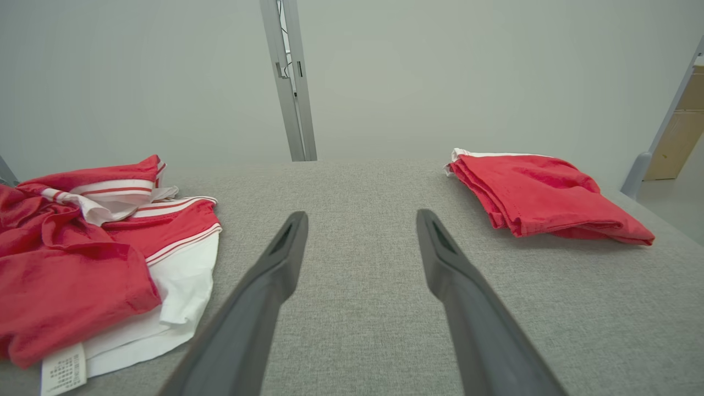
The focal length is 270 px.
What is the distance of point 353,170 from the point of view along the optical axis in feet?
1.398

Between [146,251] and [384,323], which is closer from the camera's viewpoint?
[384,323]

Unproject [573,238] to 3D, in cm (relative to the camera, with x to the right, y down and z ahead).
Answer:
(22.4, 4.2, 26.7)

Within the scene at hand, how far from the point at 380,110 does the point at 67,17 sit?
0.807 m

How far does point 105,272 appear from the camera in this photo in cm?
22.0

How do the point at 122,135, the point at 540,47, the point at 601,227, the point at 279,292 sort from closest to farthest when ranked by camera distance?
the point at 279,292 < the point at 601,227 < the point at 540,47 < the point at 122,135

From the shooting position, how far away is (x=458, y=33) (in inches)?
24.24

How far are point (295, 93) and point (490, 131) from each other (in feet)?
1.741

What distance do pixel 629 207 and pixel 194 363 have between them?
463 mm

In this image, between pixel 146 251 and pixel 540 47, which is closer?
pixel 146 251

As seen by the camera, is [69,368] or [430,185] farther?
[430,185]

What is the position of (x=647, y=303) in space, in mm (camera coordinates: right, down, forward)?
(238, 86, 205)

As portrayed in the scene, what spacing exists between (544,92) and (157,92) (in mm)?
1003

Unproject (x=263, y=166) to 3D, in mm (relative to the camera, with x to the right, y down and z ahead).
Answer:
(-149, -51, 460)

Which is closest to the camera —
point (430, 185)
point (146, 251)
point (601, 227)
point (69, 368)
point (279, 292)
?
point (279, 292)

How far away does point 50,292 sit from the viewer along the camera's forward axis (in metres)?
0.191

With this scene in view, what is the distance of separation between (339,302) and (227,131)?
2.251 ft

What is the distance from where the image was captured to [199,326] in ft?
0.674

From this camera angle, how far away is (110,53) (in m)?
0.655

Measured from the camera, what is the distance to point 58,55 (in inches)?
25.89

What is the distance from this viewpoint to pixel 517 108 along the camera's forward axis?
2.286 feet

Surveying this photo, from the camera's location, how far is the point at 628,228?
22.9 centimetres

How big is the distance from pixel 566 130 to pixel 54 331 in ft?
3.268
